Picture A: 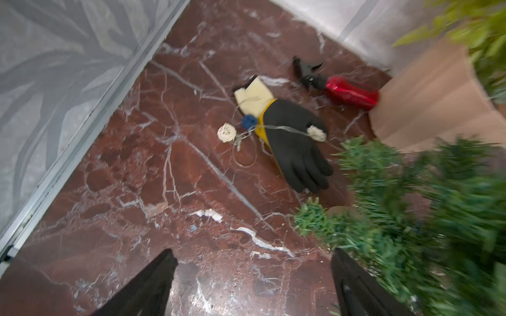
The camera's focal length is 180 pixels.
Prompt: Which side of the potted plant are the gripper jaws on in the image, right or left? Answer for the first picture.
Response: Left

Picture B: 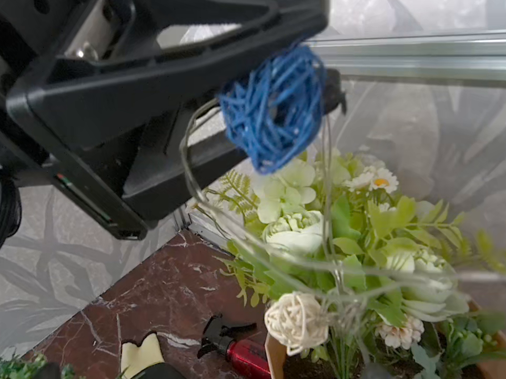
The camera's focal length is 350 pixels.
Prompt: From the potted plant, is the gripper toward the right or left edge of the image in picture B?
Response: Left

